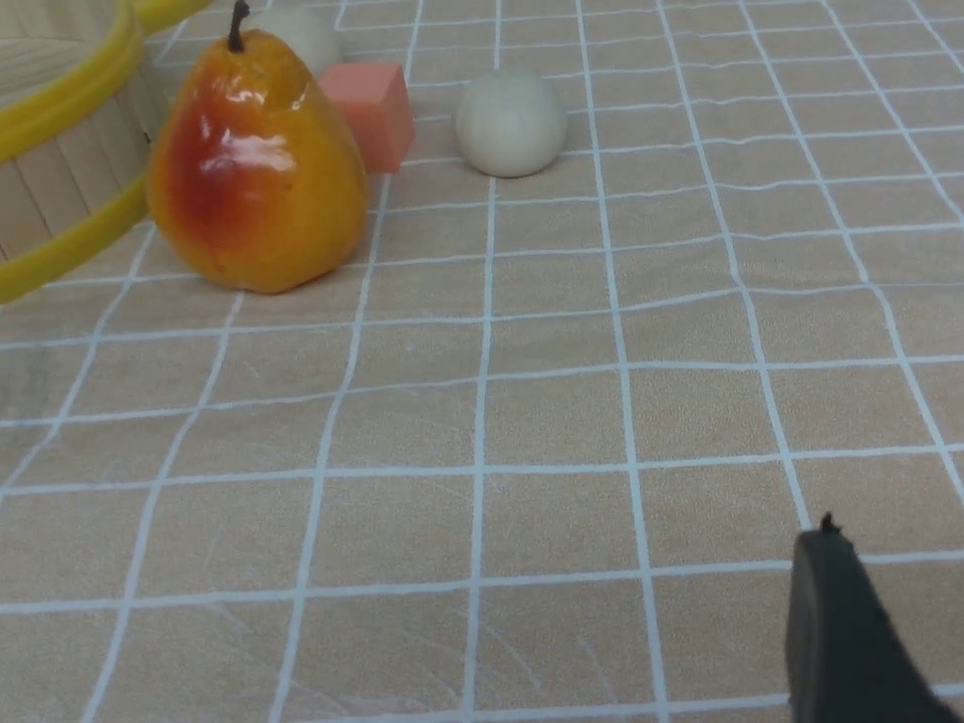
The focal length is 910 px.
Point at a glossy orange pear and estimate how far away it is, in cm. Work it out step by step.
Position in the image: (254, 179)
Edge pixels: (171, 246), (326, 97)
Apparent size = sqrt((326 - 171)^2 + (246 - 97)^2) = 215 px
Physical size: about 8.0 cm
Depth = focal length * physical size / apparent size = 910 * 8.0 / 215 = 33.9 cm
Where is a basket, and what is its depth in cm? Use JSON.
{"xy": [36, 111], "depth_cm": 35.0}
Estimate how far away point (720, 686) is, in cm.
23.7
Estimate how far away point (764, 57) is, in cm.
48.9
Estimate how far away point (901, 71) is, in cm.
47.0
